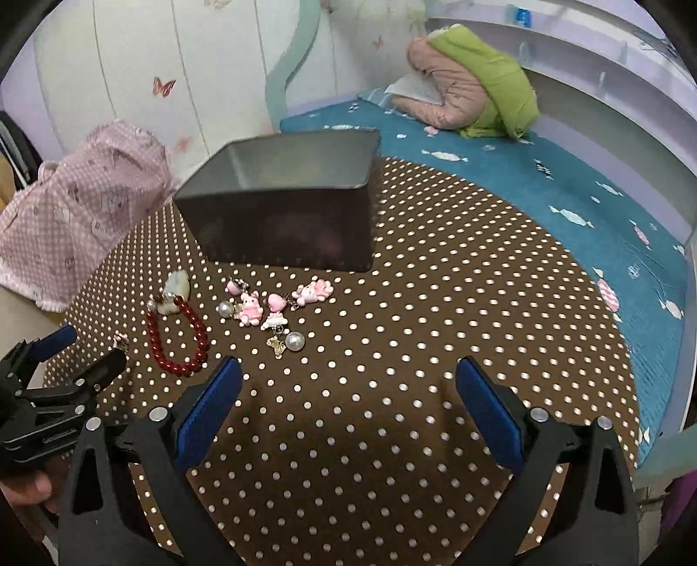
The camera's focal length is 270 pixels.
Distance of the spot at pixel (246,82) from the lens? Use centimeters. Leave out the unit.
100.8
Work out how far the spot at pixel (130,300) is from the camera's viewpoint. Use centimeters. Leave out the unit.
19.3
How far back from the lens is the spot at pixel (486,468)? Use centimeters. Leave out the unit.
9.9
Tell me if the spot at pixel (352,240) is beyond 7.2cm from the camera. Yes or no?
Yes
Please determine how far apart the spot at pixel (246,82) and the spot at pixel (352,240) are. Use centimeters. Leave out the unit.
140.4
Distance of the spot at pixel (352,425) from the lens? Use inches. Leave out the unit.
4.9
